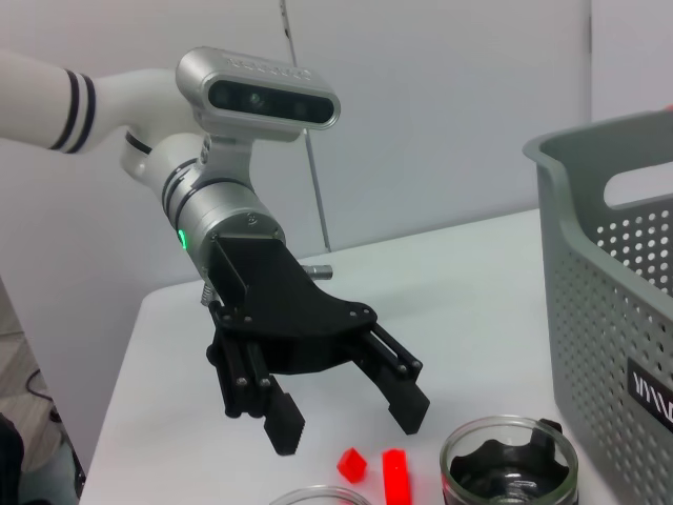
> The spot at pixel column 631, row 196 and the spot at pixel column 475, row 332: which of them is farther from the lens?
The spot at pixel column 631, row 196 is the farther one.
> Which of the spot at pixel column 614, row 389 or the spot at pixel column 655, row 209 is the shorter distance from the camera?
The spot at pixel column 614, row 389 is closer.
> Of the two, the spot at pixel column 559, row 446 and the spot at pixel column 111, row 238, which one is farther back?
The farther one is the spot at pixel column 111, row 238.
